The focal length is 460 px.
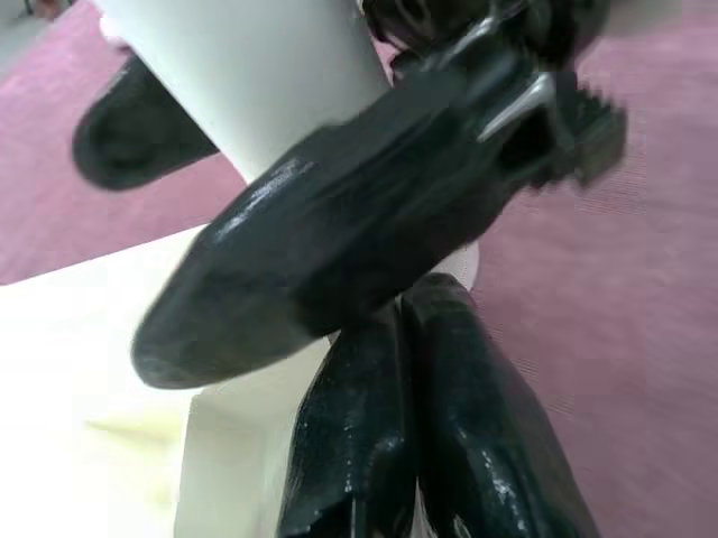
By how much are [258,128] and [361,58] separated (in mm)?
22

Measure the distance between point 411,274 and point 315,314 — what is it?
15 mm

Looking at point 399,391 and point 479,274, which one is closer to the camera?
point 399,391

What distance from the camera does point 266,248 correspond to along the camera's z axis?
0.061 meters

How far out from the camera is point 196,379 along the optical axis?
0.073 m

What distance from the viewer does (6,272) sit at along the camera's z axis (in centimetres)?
27.0

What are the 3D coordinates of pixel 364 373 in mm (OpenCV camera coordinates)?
(0, 14, 63)

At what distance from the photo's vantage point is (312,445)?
58 millimetres

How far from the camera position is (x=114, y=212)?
0.260 metres

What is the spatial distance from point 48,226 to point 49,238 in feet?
0.037

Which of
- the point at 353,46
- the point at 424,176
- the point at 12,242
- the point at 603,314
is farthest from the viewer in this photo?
the point at 12,242

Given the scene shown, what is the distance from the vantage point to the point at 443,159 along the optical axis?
60 mm

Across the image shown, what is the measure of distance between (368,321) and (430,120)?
0.102 feet

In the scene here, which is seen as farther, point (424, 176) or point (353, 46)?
point (353, 46)

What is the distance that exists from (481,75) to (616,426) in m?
0.105

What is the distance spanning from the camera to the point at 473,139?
0.201 feet

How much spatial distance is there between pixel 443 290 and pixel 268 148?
0.134 feet

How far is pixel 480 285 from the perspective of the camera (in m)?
0.160

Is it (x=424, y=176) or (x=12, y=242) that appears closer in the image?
(x=424, y=176)

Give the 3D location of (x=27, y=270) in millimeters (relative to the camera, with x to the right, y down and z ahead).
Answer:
(-194, 1, 263)

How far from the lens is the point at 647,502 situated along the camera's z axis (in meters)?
0.110

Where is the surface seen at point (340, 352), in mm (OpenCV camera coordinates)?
(-3, 13, 68)

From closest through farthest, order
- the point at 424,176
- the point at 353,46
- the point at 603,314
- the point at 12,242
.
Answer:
1. the point at 424,176
2. the point at 353,46
3. the point at 603,314
4. the point at 12,242
